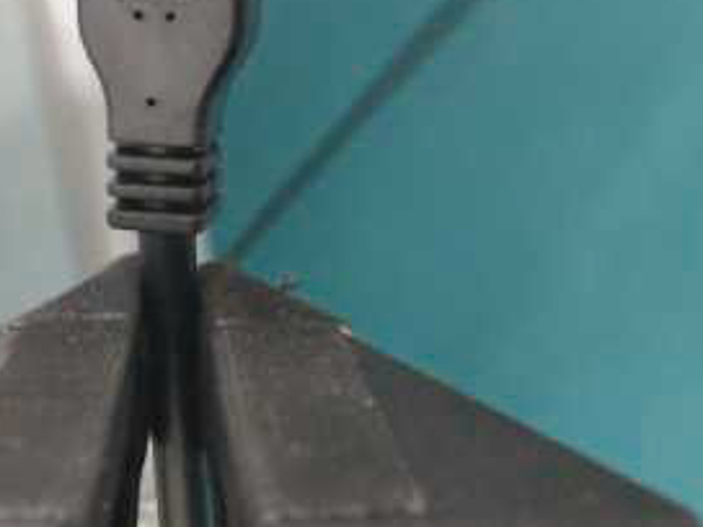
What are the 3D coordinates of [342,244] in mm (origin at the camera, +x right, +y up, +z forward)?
(-1, 3, 258)

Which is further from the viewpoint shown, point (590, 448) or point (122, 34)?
point (590, 448)

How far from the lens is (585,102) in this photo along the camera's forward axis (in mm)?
284

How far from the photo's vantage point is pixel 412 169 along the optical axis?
26.4 cm

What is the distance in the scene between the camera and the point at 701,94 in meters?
0.30

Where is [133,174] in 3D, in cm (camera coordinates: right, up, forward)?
(-2.0, 0.8, 15.2)

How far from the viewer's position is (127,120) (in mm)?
149

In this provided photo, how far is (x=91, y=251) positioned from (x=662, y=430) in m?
0.14

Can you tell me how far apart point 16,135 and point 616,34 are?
12.5 cm

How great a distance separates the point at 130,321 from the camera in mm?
129

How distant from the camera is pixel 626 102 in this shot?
0.952 feet

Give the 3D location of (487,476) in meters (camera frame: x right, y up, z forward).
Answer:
(0.007, -0.012, 0.093)

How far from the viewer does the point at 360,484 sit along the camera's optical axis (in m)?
0.09

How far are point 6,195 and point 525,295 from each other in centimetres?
11.3

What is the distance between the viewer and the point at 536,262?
285 millimetres

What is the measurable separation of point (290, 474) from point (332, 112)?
16.4 cm

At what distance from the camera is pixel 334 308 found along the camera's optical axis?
10.23 inches
